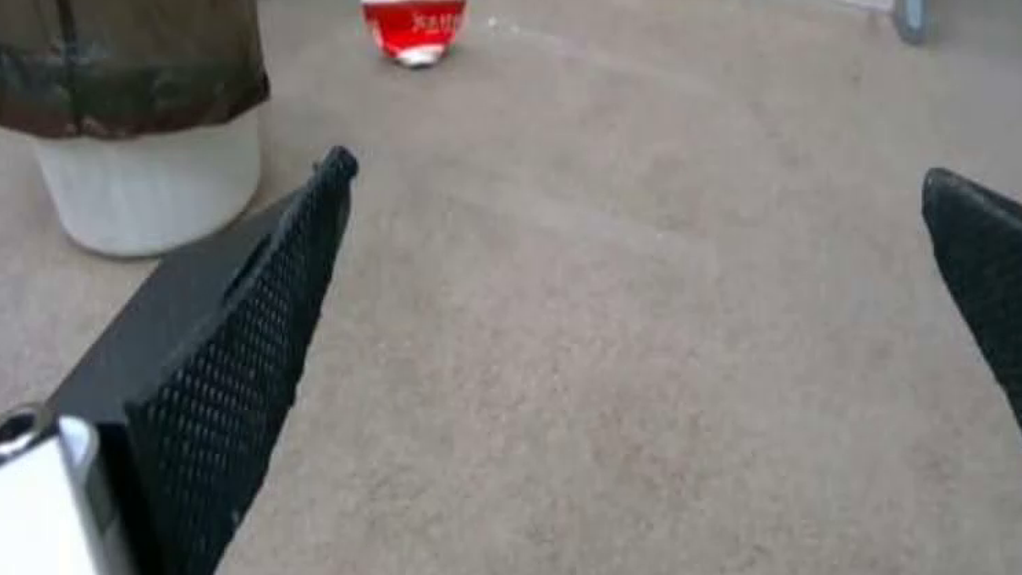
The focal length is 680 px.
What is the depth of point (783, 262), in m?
0.737
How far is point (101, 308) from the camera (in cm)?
60.7
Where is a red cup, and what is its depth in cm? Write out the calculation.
Position in the image: (416, 19)
Edge pixels: (372, 31), (461, 21)
Apparent size = √((461 − 372)² + (31 − 21)²) = 90 px
Physical size ≈ 13.3 cm
Depth = focal length × physical size ÷ apparent size = 680 × 13.3 ÷ 90 = 100.5 cm
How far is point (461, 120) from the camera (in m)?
0.914
